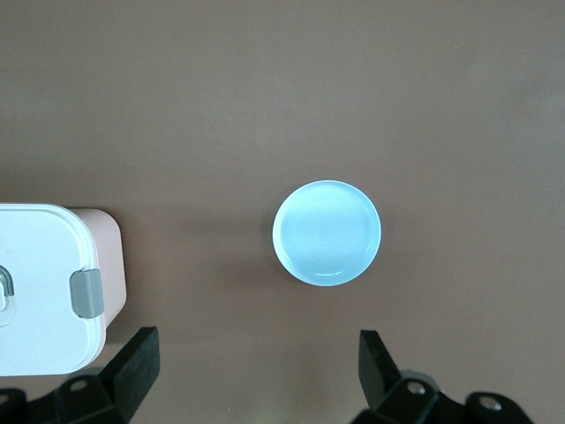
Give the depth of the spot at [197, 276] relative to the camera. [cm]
Roughly 61.1 centimetres
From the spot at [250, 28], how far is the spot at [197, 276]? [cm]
Roughly 42.6 centimetres
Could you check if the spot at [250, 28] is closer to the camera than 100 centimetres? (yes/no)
Yes
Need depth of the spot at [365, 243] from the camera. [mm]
Roughly 595 millimetres
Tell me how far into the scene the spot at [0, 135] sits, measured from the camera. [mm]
Roughly 567 millimetres
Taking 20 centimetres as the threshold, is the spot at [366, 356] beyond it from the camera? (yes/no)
No
